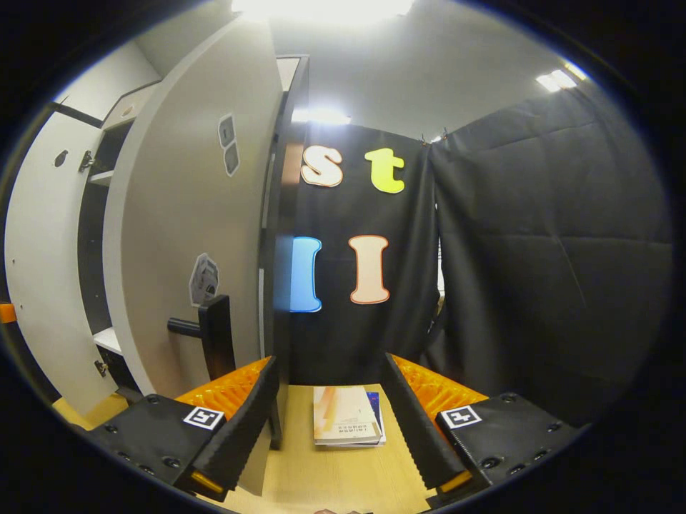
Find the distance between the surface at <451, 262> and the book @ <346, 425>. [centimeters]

roughly 76.7cm

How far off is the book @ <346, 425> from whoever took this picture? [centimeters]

roughly 45.6cm

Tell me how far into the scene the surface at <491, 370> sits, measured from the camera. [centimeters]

roughly 54.4cm

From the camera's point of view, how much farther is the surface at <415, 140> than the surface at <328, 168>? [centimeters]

roughly 17.0cm

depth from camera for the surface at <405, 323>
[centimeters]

roughly 95.0cm

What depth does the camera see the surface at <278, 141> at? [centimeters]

roughly 28.8cm

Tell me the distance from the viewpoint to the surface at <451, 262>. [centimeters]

roughly 85.9cm

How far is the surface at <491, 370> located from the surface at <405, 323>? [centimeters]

roughly 46.7cm

